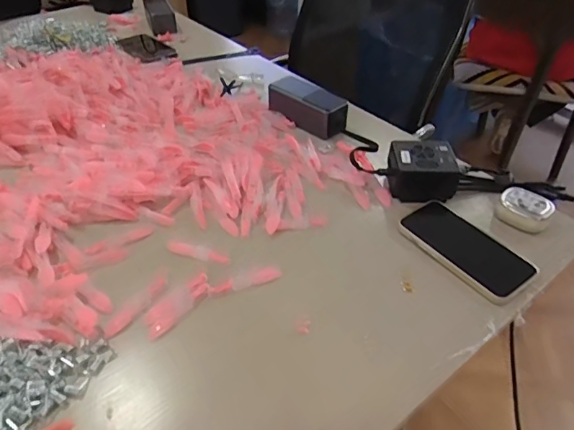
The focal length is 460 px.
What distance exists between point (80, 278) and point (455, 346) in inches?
15.06

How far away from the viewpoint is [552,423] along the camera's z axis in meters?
1.13

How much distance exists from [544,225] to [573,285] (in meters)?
1.15

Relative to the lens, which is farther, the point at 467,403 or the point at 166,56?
the point at 467,403

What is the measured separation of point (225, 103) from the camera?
2.417 ft

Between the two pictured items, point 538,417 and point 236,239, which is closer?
point 236,239

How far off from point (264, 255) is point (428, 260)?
7.05 inches

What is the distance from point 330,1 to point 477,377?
1705 millimetres

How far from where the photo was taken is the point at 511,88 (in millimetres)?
1441

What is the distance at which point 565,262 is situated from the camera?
1.676ft

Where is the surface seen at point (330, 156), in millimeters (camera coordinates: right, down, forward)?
(60, -81, 642)

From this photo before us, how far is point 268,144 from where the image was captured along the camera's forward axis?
2.190 feet

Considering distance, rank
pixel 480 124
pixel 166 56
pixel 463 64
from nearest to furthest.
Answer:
1. pixel 166 56
2. pixel 463 64
3. pixel 480 124

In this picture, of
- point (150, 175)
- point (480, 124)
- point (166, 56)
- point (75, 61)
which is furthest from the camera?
point (480, 124)

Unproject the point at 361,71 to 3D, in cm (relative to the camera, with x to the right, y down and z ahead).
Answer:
(35.9, -69.5, 223.7)

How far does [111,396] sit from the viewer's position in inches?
15.82

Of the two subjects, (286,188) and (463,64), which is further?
(463,64)

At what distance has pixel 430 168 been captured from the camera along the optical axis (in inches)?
21.91

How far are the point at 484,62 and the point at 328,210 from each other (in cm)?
125.9

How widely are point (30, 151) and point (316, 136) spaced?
406 mm

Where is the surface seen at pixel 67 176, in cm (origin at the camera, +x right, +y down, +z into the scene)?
(-27.7, -4.9, 58.3)

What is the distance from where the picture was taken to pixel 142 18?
1.05 m

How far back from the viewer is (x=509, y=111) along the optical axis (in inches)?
63.70
